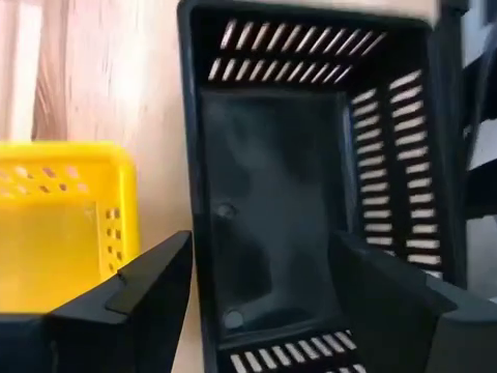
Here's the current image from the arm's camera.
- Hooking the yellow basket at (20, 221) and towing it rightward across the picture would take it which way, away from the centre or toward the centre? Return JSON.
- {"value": "toward the centre"}
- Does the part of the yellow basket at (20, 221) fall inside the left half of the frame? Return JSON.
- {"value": "yes"}
